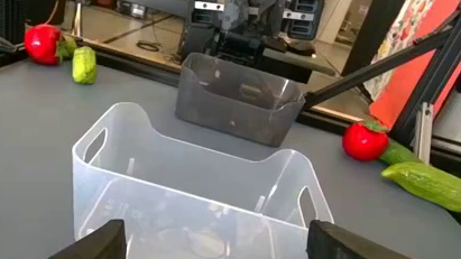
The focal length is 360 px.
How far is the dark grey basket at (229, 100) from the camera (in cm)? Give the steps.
Physical size ≈ 18.2 cm
Edge pixels: (179, 82), (295, 117)
Size in pixels = sqrt((295 - 179)^2 + (117 - 82)^2) = 121 px
Distance from the camera = focal length * physical size / size in pixels = 360 * 18.2 / 121 = 54.1 cm
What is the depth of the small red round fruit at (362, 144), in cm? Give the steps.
Physical size ≈ 5.3 cm
Edge pixels: (357, 159), (369, 129)
Size in pixels = sqrt((369 - 357)^2 + (159 - 129)^2) = 32 px
Distance from the camera = focal length * physical size / size in pixels = 360 * 5.3 / 32 = 59.6 cm
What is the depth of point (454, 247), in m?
0.449
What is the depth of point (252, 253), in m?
0.270
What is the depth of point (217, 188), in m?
0.404
